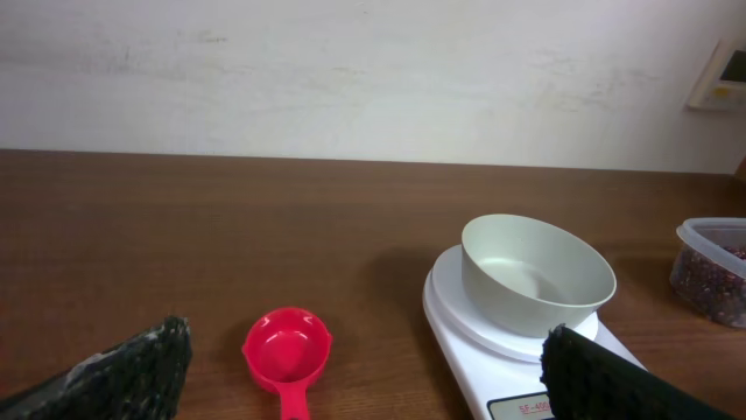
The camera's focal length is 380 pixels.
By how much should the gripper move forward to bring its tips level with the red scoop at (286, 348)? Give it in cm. Looks like 13.2 cm.
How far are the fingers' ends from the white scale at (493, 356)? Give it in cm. 22.2 cm from the fingertips.
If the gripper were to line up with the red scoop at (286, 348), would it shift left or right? Looks like left.
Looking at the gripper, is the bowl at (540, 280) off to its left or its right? Right, no doubt.
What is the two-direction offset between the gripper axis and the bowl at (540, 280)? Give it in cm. Shift 15.0 cm right and 13.5 cm down.
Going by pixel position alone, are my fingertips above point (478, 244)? No.
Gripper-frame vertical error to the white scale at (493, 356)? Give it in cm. It's 15.1 cm down.
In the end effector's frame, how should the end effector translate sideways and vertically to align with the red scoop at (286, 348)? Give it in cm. It's 6.4 cm left and 13.9 cm down.
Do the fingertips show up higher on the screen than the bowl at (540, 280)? No.
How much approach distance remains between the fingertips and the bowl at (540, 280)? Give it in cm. The bowl at (540, 280): 20.8 cm.
